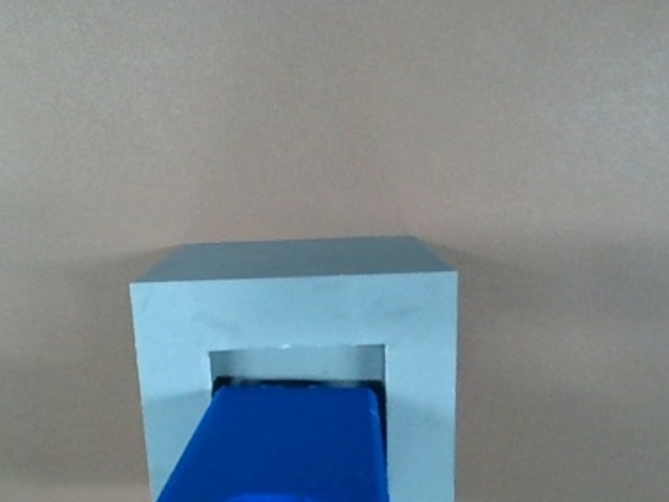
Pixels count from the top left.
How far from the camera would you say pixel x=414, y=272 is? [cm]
About 18.3 cm.
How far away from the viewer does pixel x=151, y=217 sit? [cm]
Maybe 25.6 cm.
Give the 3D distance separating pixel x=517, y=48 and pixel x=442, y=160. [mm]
Around 47 mm, point to point.
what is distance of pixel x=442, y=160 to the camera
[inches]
Around 10.2 in.
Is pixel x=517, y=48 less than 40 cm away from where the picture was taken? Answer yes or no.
yes
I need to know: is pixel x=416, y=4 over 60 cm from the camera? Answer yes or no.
no
